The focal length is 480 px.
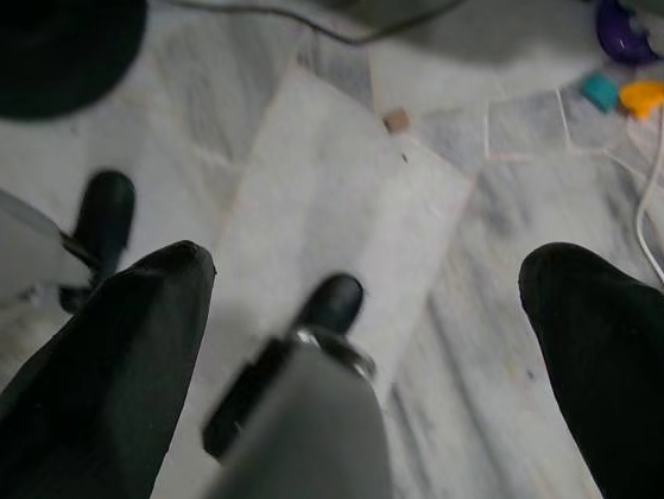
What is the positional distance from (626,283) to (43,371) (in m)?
0.085

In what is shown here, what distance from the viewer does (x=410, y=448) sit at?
2.116ft

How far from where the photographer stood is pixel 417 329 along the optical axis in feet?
2.103

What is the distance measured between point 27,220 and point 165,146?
0.893 feet

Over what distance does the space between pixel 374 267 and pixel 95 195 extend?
36.9 centimetres

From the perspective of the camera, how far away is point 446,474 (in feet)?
2.121

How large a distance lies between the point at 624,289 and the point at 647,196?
2.247 ft

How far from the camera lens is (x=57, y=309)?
0.634 meters

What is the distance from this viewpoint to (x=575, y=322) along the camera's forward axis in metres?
0.080

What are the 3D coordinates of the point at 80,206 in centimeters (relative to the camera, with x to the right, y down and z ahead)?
(-32.7, -5.7, 62.2)

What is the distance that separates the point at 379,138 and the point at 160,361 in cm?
58.8

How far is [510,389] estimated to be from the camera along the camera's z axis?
64.4 cm

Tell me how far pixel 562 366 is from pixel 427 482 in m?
0.637

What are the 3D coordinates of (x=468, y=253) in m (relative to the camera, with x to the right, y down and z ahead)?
(0.182, 0.005, 0.640)

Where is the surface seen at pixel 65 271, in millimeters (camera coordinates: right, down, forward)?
(-264, 22, 477)

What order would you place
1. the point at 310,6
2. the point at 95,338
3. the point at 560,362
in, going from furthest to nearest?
the point at 310,6 > the point at 560,362 > the point at 95,338

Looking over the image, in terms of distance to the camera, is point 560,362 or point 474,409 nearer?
point 560,362

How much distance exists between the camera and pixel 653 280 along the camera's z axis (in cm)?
64.5

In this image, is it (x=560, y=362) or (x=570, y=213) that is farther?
(x=570, y=213)

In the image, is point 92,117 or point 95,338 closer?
point 95,338

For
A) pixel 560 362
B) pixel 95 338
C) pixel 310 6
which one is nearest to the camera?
pixel 95 338

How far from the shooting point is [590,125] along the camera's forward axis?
0.634 metres

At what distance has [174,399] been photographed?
8.1 centimetres
